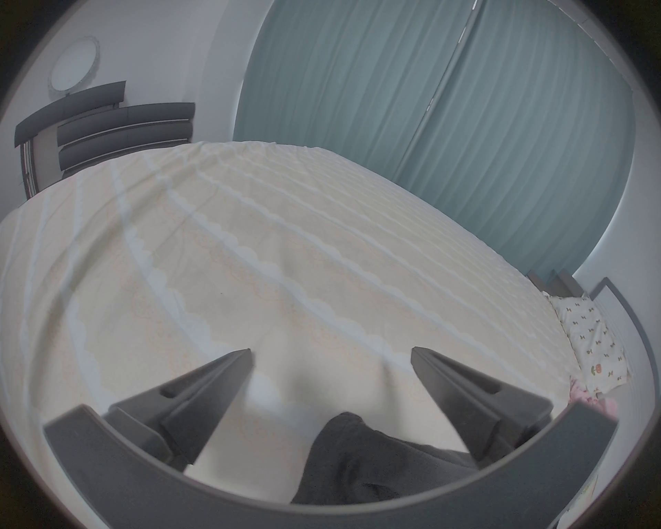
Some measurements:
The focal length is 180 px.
true distance point (402,148) to point (286,111) ... 1.019 m
true distance point (461,254) to point (368,293) ... 0.392 m
true distance point (354,281) to point (312,288) ... 0.050 m
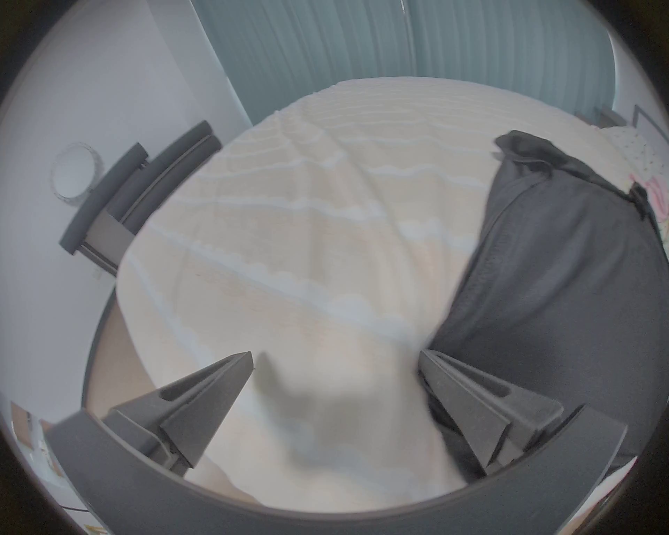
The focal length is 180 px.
true distance point (354,289) to point (312,176) ... 0.144 m
true distance point (347,287) to point (477,195) ... 0.140 m
true distance point (241,146) to point (223,240) ... 0.342 m
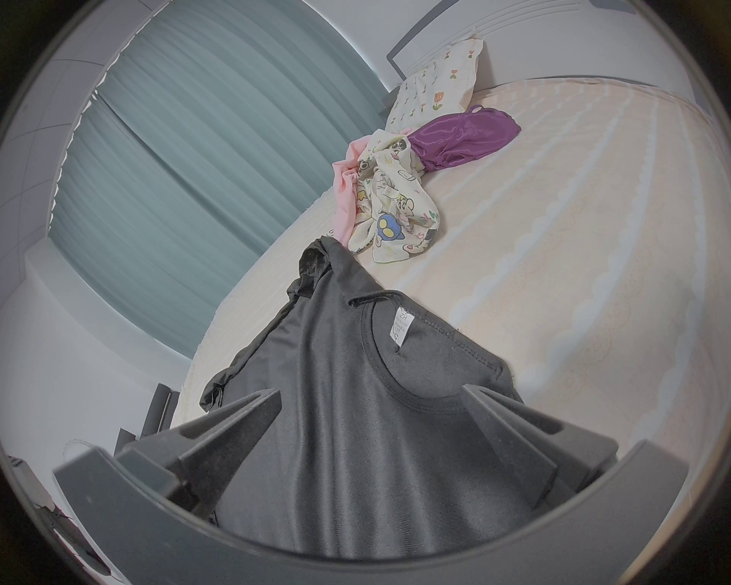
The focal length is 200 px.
true distance point (526,347) to point (406,319) ... 0.098 m
true distance point (209,165) to point (438,440) ... 1.830 m
true distance point (446,371) to point (261,358) ... 0.315 m
